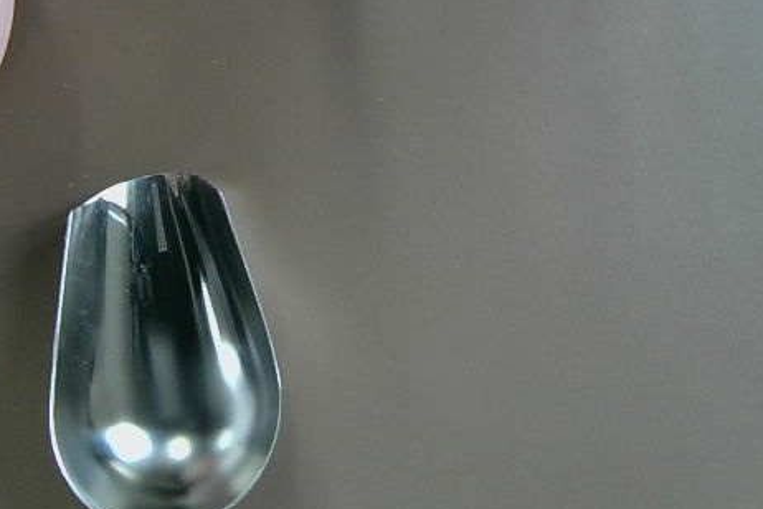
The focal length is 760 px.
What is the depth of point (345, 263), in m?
0.35
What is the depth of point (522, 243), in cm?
35.3
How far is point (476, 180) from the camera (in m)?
0.35
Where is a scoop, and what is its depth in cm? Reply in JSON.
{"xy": [167, 389], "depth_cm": 32.6}
